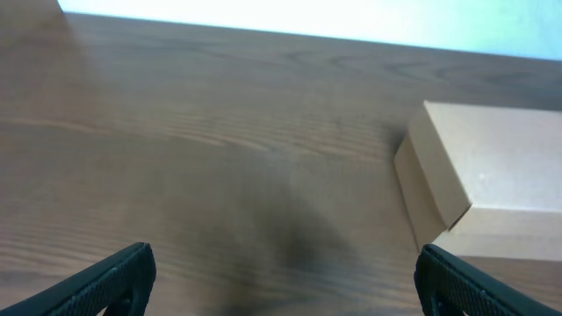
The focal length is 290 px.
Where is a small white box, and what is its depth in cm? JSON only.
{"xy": [479, 157], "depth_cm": 25.5}
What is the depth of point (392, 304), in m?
0.266
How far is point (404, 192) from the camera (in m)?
0.345
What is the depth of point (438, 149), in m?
0.270
